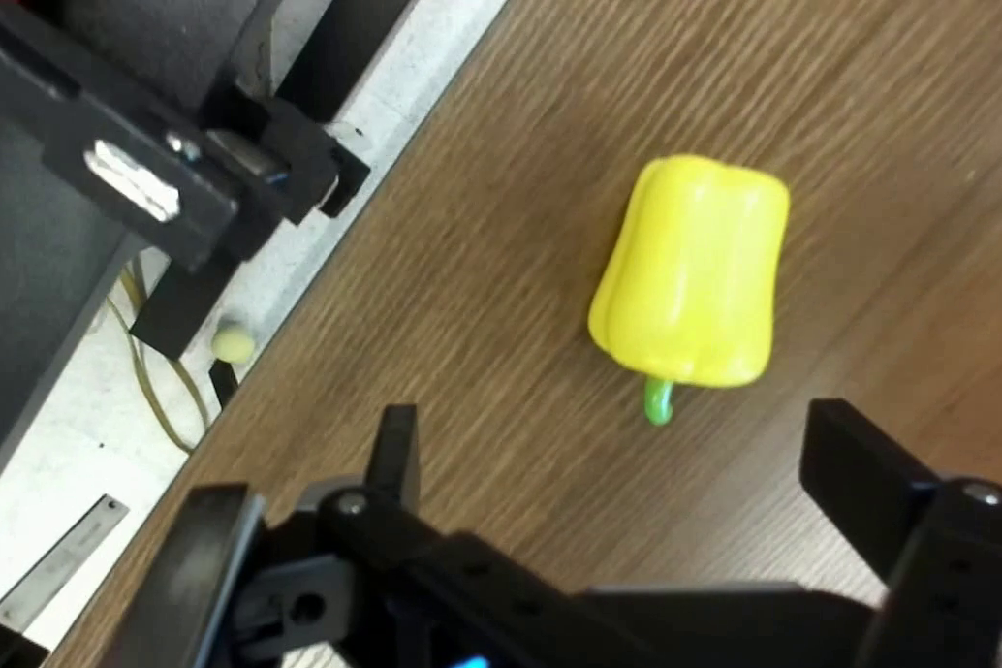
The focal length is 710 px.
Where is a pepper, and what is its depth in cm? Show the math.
Location: (693, 276)
Edge pixels: (599, 280), (774, 302)
Apparent size = √((774 - 599)² + (302 - 280)²) = 176 px
True size ≈ 5.0 cm
Depth = focal length · true size / apparent size = 710 · 5.0 / 176 = 20.2 cm
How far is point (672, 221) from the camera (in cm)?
19.3
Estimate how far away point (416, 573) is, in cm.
9.0
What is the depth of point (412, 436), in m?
0.141
